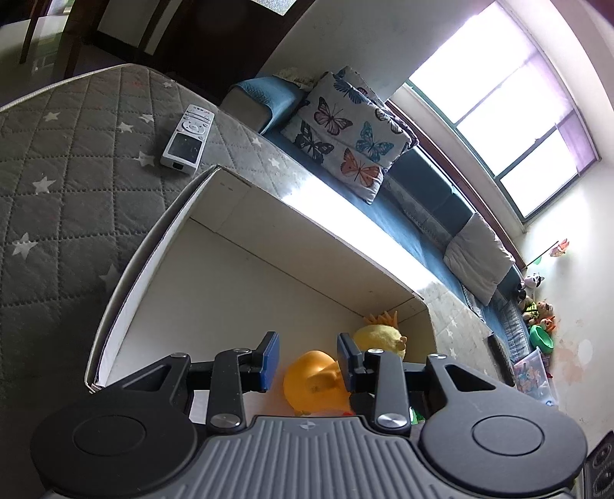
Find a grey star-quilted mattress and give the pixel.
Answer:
[58, 184]

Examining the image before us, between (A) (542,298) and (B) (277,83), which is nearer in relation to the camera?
(B) (277,83)

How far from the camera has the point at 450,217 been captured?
5.857 ft

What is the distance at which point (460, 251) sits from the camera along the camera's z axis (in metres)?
1.813

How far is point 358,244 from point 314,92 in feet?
4.083

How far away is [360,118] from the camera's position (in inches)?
52.06

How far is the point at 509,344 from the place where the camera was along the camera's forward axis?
1.811m

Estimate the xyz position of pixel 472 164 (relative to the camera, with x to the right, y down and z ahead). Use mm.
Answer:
(1460, -952, 2123)

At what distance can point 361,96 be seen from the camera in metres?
1.283

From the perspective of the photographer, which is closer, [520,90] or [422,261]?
[422,261]

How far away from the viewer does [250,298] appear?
0.811 feet

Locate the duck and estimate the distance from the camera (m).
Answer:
(313, 384), 0.173 m

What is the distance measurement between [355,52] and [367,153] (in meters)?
0.726

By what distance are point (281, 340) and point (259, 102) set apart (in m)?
1.007

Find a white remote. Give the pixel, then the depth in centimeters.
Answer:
(188, 138), 30.2 centimeters

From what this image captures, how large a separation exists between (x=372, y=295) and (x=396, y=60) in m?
1.758

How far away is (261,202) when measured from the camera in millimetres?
231

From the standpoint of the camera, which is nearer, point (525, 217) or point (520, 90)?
point (520, 90)

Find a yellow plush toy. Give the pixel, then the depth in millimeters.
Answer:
(380,338), 255 millimeters

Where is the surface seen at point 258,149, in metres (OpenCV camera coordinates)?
(-0.080, -0.191, 0.418)

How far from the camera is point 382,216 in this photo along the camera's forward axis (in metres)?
1.492
